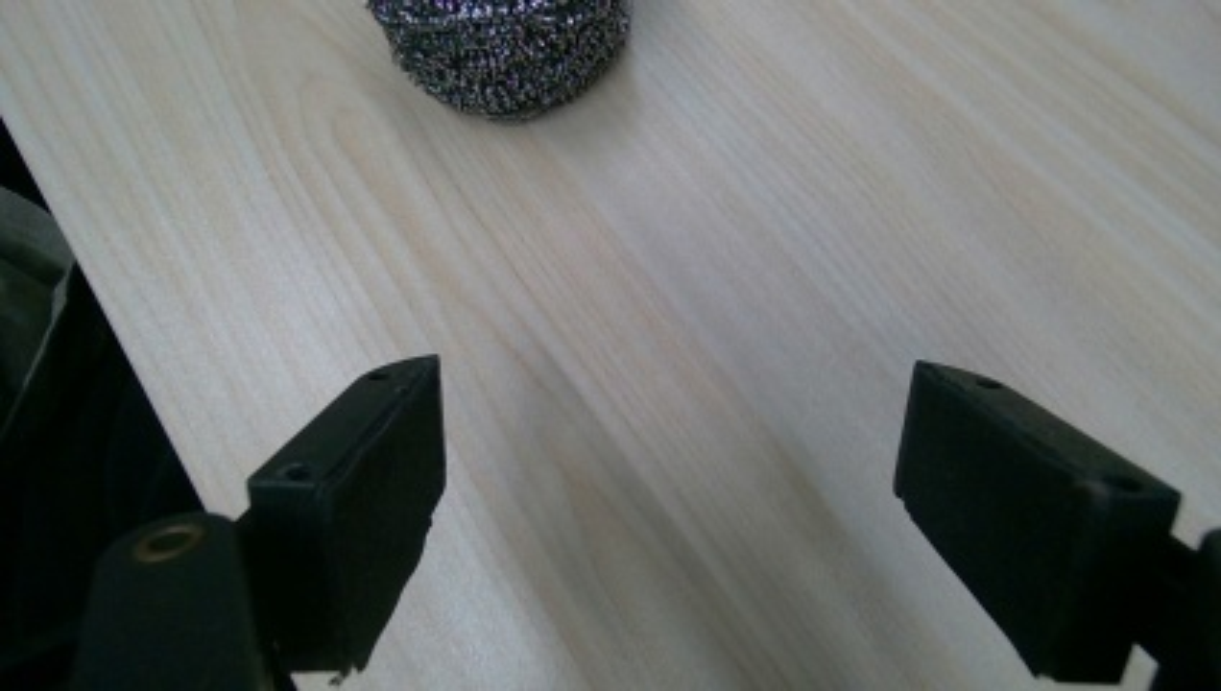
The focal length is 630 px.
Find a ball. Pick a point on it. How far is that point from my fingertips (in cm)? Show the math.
Where the fingertips would meet: pixel (659, 381), depth ~ 11.2 cm
Ball: pixel (496, 50), depth ~ 12.4 cm
Ahead = object depth - fingertip depth = 12.4 - 11.2 = 1.2 cm
Right of the fingertips ~ -3.1 cm
Down from the fingertips ~ -6.5 cm
Total distance = sqrt(ahead**2 + right**2 + down**2) = sqrt(1.2**2 + (-3.1)**2 + (-6.5)**2) = 7.3 cm
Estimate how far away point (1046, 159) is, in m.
0.142
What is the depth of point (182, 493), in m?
0.227
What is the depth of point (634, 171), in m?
0.147
